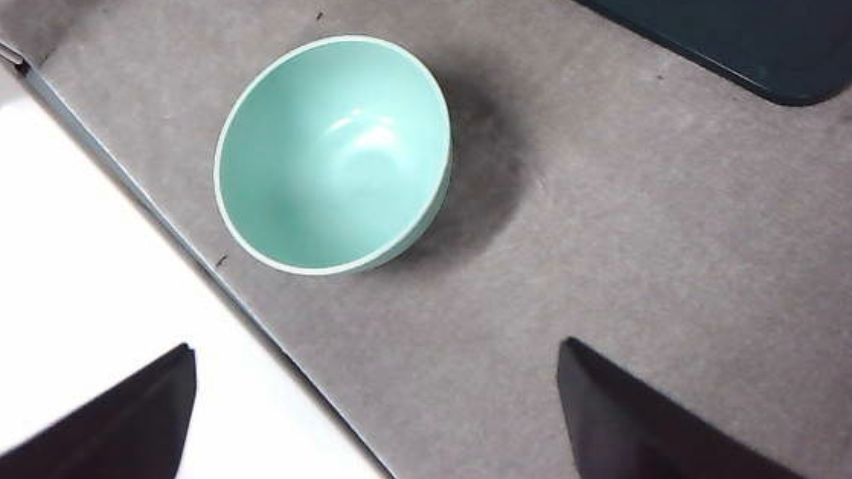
The depth of the teal bowl located at (x=334, y=154) is thirty-eight centimetres.
Relative to the jaws, the side-to-side position of the teal bowl located at (x=334, y=154) is two centimetres to the left.
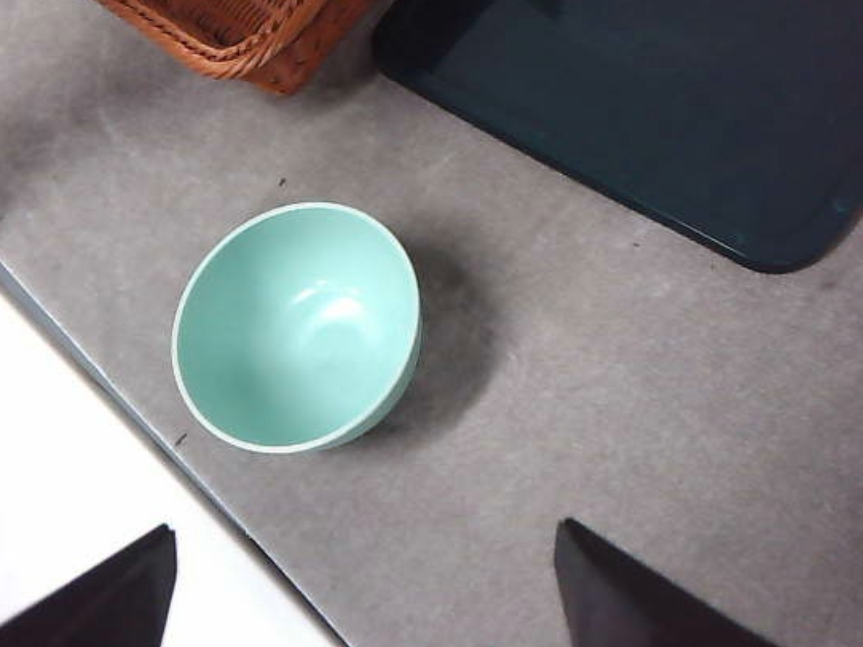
The depth of the teal bowl located at (x=297, y=327) is thirty-eight centimetres.
Relative to the jaws, the side-to-side position of the teal bowl located at (x=297, y=327) is four centimetres to the left.
